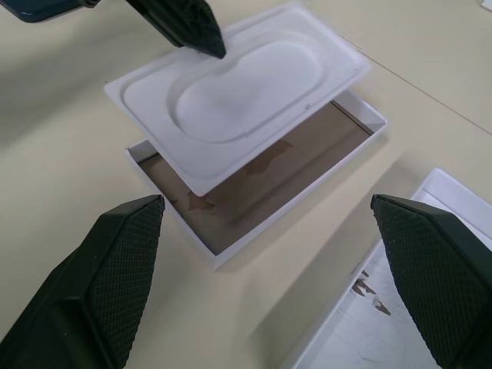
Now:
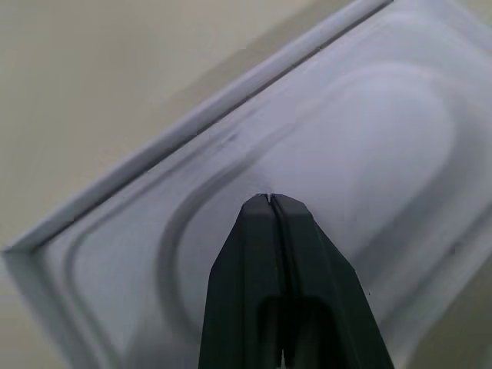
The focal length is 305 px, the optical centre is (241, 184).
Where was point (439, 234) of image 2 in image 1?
[327, 199]
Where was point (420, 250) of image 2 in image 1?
[316, 205]
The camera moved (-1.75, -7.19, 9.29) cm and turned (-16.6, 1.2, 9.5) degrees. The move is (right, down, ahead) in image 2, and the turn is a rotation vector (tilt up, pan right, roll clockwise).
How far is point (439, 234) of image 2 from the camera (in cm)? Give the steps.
In image 1: (327, 199)
Lens distortion: small
Corrected for the turn = (327, 199) rotated by (16.6, -1.2, -9.5) degrees = (317, 95)
Shift in y = 95 - 234 = -139 px
Pixels from centre = 95 - 184 = -89 px
Depth = (focal length × move down - pixels from centre × move ahead) / shift = (305 × (-7.19) - (-89) × 9.29) / (-139) = (-2192.95 - (-826.81)) / (-139) = -1366.14 / (-139) = 9.8 cm
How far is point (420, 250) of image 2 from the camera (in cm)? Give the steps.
In image 1: (316, 205)
Lens distortion: small
Corrected for the turn = (316, 205) rotated by (16.6, -1.2, -9.5) degrees = (306, 103)
Shift in y = 103 - 250 = -147 px
Pixels from centre = 103 - 184 = -81 px
Depth = (focal length × move down - pixels from centre × move ahead) / shift = (305 × (-7.19) - (-81) × 9.29) / (-147) = (-2192.95 - (-752.49)) / (-147) = -1440.46 / (-147) = 9.8 cm
